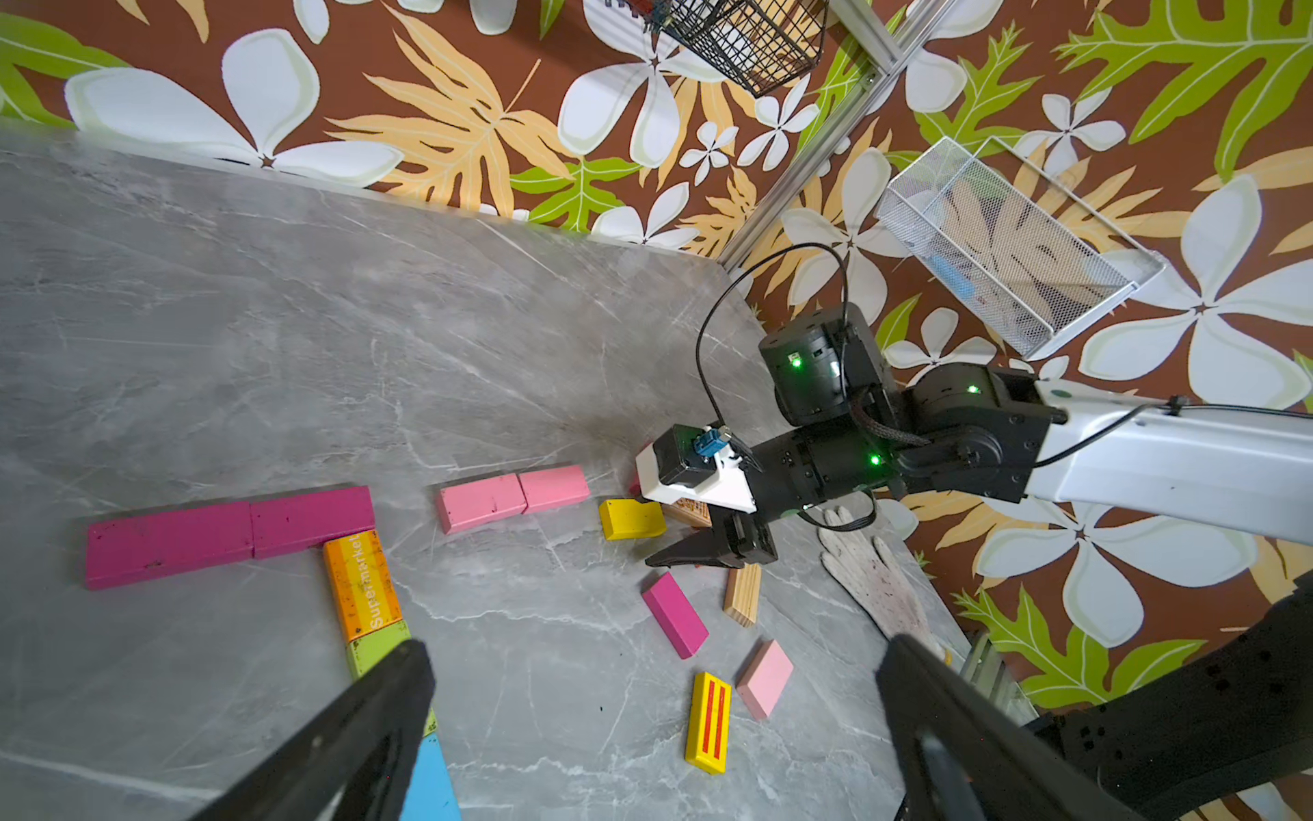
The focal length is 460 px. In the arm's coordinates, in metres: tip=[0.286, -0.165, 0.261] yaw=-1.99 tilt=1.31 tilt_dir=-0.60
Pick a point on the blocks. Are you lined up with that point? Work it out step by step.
Blocks: pixel (675, 614)
Where the gripper would land if lowered straight down: (391, 806)
Offset right in the image ≈ 0.174 m
Offset up in the image ≈ 0.127 m
Image right, in the arm's axes = (cos(yaw), sin(yaw)) = (cos(-1.99), sin(-1.99)) = (-0.407, -0.913)
Image up, in the arm's axes = (-sin(yaw), cos(yaw)) = (0.913, -0.407)
Move = offset right * image right + offset up * image up = 0.174 * (-0.407, -0.913) + 0.127 * (0.913, -0.407) = (0.045, -0.211) m
Target = tip + move = (0.286, -0.165) + (0.045, -0.211) = (0.331, -0.376) m
Distance to move = sqrt(0.045^2 + (-0.211)^2) = 0.216 m
Lined up (within 0.02 m)? 0.216 >= 0.02, so no
